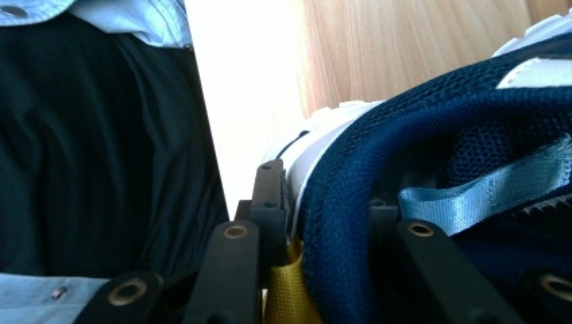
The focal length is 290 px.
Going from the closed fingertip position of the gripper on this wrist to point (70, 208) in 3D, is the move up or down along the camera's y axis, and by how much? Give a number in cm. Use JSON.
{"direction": "down", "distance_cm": 3.1}

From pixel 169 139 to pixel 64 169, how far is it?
0.090m

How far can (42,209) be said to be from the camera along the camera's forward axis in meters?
0.219

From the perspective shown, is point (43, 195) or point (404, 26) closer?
point (43, 195)

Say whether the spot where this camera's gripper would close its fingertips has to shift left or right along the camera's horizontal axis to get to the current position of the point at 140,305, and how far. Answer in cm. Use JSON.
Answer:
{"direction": "left", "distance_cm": 3.5}

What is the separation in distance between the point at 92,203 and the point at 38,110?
83mm

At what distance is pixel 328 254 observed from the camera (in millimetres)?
68

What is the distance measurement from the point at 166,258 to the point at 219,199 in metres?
0.082

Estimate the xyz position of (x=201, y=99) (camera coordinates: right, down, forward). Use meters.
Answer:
(-0.089, -0.066, 0.312)

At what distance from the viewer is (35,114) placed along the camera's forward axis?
22.2cm

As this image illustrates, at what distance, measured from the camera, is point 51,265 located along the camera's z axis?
0.742ft

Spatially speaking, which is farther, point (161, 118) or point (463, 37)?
point (161, 118)

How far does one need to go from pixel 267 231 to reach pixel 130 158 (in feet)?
0.787

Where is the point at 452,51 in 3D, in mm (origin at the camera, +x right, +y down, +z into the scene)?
(139, -92, 243)

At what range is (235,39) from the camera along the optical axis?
25.6cm

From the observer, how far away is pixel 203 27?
0.846 feet

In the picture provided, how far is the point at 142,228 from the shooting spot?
28.7cm

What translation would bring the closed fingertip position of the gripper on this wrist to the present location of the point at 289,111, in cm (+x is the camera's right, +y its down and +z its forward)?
(-0.5, -5.0, 14.3)

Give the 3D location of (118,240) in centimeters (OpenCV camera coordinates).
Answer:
(-15.4, 7.3, 26.8)

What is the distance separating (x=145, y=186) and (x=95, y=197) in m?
0.044

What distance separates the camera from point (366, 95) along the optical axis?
250 mm

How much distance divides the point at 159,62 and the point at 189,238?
0.186 metres

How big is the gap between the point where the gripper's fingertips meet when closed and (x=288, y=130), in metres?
0.147

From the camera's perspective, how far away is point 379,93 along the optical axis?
24.9 cm
